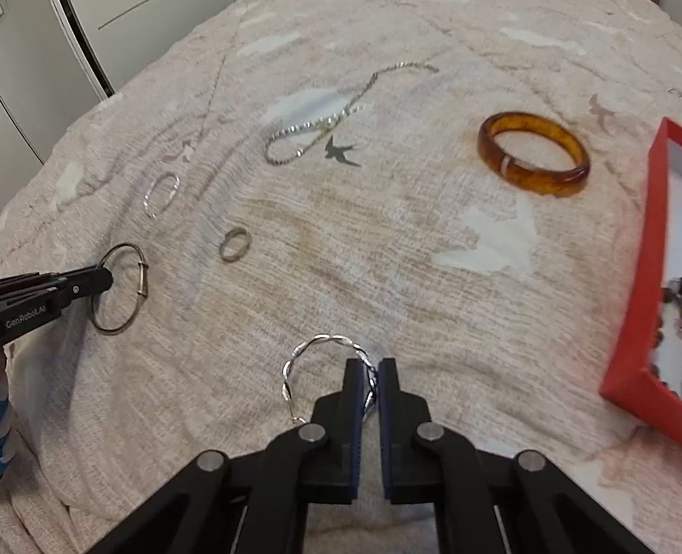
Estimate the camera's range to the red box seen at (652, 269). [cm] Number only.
9.6

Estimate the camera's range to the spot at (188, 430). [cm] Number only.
13.4

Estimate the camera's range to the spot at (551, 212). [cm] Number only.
14.5

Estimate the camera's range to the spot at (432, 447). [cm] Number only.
6.5

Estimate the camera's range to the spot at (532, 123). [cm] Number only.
18.0

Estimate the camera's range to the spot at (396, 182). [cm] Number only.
17.3

